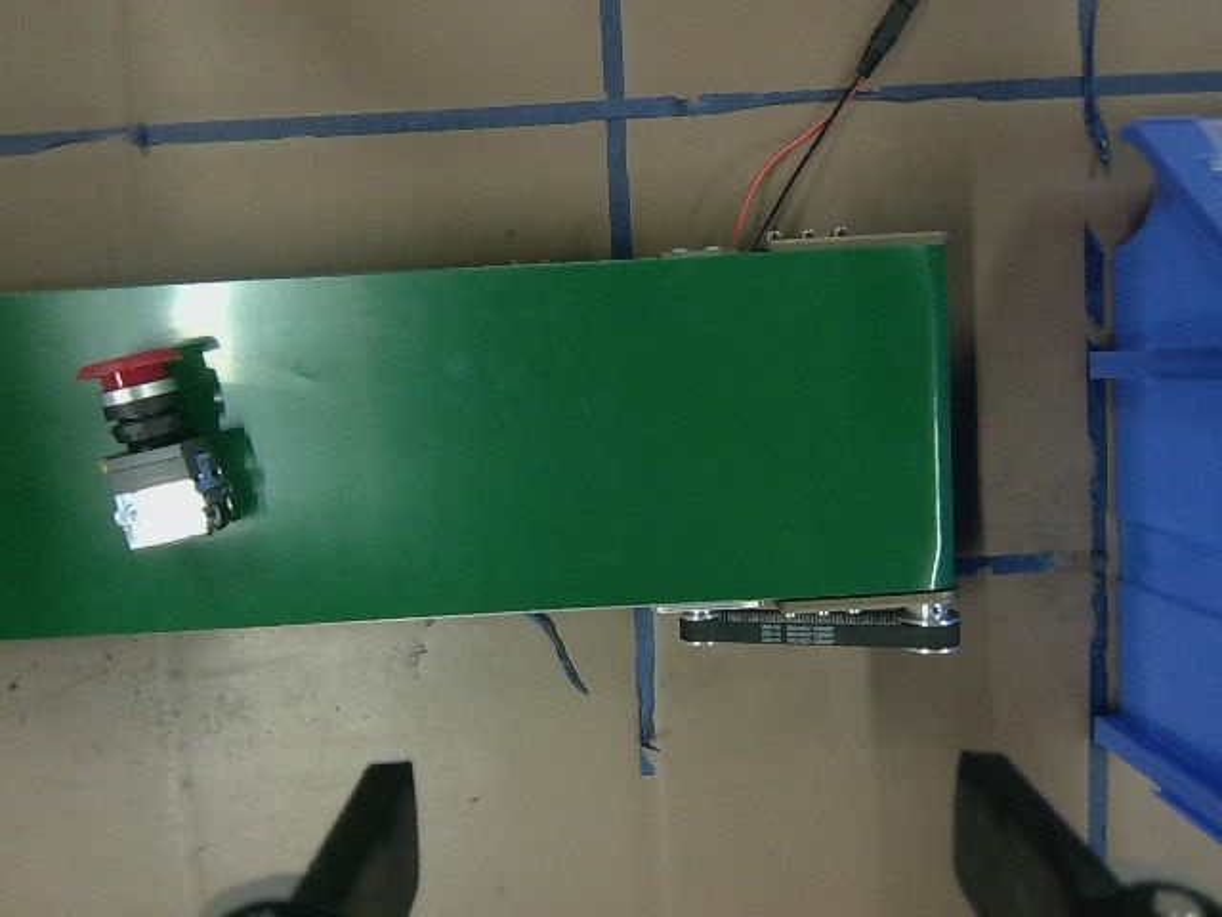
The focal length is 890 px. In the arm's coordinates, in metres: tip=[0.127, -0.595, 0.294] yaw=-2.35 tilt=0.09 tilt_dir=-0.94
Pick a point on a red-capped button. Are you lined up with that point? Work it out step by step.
Red-capped button: pixel (142, 367)
Where the gripper would land: (637, 579)
Gap right in the image ≈ -0.203 m
Gap up in the image ≈ 0.095 m
Image right, in the arm's axes = (cos(yaw), sin(yaw)) = (cos(-2.35), sin(-2.35)) = (-0.703, -0.711)
Image up, in the arm's axes = (-sin(yaw), cos(yaw)) = (0.711, -0.703)
Move = gap right × image right + gap up × image up = -0.203 × (-0.703, -0.711) + 0.095 × (0.711, -0.703) = (0.210, 0.078) m
New position = tip + move = (0.127, -0.595) + (0.210, 0.078) = (0.337, -0.517) m
Length of the move = √(0.210² + 0.078²) = 0.224 m
Lined up (within 0.02 m)? 0.224 ≥ 0.02, so no
